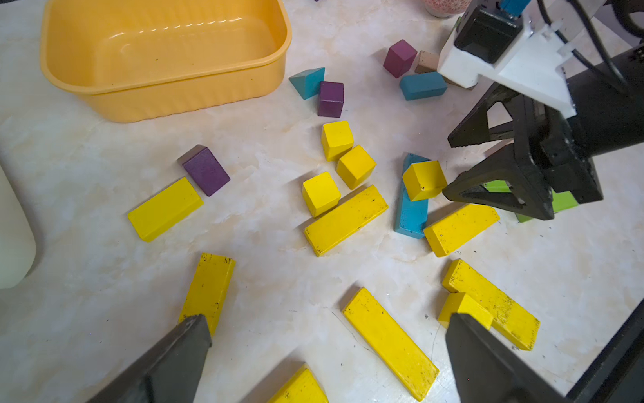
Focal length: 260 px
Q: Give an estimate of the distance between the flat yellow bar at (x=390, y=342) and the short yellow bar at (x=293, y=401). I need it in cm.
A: 9.2 centimeters.
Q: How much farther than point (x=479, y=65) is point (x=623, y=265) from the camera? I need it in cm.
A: 13.6 centimeters.
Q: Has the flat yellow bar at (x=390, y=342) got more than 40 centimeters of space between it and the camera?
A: No.
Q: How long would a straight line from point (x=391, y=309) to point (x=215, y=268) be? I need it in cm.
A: 17.1 centimeters.
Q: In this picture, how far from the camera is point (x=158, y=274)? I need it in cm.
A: 25.3 centimeters.
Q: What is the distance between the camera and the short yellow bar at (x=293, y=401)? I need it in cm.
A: 20.8 centimeters.
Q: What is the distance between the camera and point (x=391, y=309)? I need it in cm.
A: 26.4 centimeters.
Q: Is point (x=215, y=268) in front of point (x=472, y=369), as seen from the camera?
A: No.
